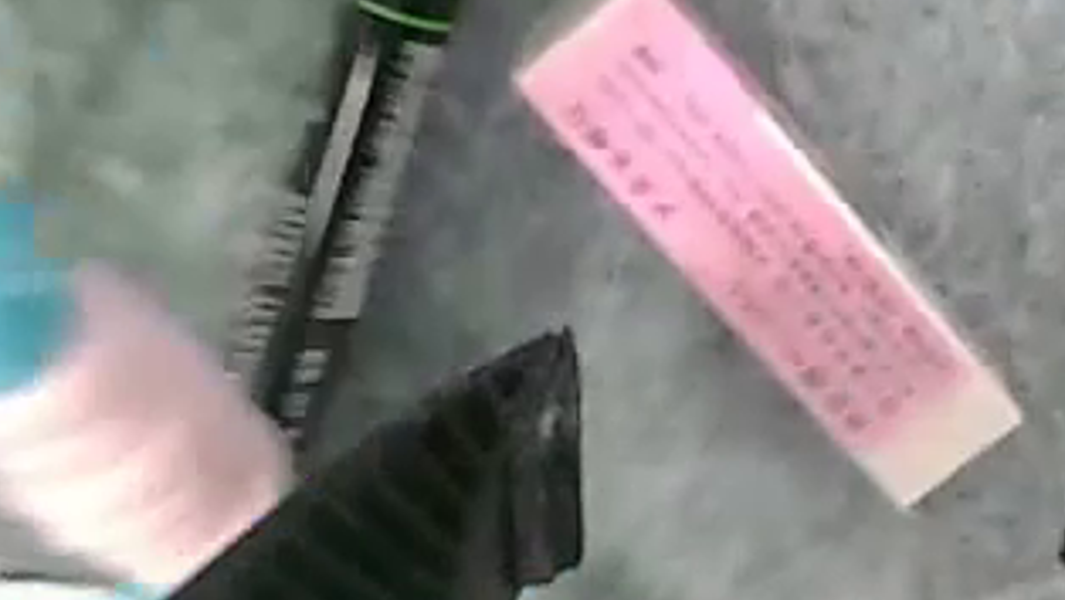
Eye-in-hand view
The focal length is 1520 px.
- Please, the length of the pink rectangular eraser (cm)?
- About 6.3 cm.
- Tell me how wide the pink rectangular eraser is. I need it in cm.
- About 1.7 cm.
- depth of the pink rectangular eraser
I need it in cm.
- About 15.1 cm.
